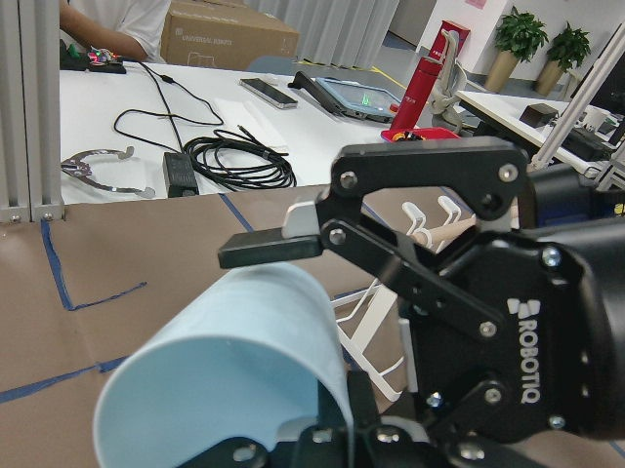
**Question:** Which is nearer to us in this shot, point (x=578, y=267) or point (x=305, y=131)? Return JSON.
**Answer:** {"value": "point (x=578, y=267)"}

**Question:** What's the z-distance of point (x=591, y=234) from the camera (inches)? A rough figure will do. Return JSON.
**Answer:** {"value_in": 6}

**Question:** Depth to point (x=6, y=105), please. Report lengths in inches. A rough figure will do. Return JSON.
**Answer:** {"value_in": 16}

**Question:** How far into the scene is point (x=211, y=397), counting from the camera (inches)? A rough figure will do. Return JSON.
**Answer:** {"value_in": 7}

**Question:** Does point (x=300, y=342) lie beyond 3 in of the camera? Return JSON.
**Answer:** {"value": true}

